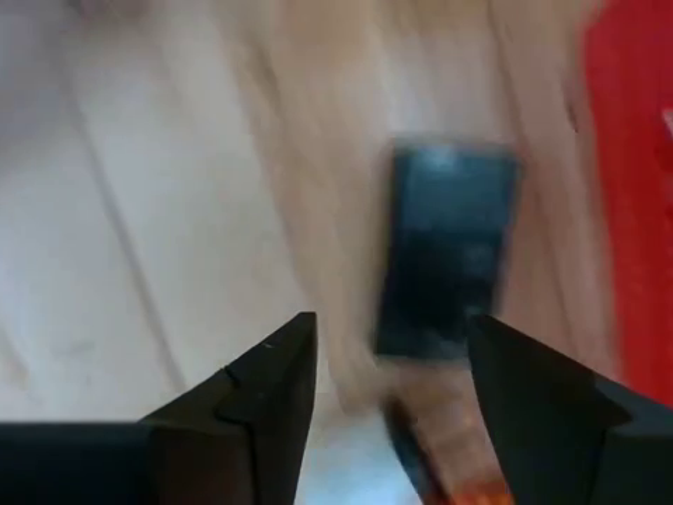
Can you tell if the red basket at (666, 211) is more than 20 centimeters away from the camera?
A) Yes B) No
Answer:
B
Estimate the true distance between the red basket at (666, 211) and the spot at pixel (195, 306).
A) 40.5 centimeters B) 72.3 centimeters C) 12.7 centimeters D) 22.7 centimeters
Answer:
C
So how far away from us is the spot at pixel (135, 354) in this picture?
A) 30.5 centimeters B) 14.0 centimeters
Answer:
B
Work out how far the spot at pixel (52, 254) is from the camera's viewpoint.
A) 62.0 centimeters B) 132.8 centimeters C) 13.5 centimeters D) 28.9 centimeters
Answer:
C
From this vantage point, how far off is the spot at pixel (546, 263)?
A) 65.4 centimeters B) 6.6 centimeters C) 14.1 centimeters D) 30.4 centimeters
Answer:
C
So how far is the spot at pixel (135, 354) from the spot at pixel (546, 263)?
A) 28.1 centimeters B) 13.0 centimeters
Answer:
B
Please determine how far apart the spot at pixel (55, 188) and the spot at pixel (597, 198) are.
A) 28.1 centimeters B) 16.2 centimeters C) 9.3 centimeters
Answer:
B
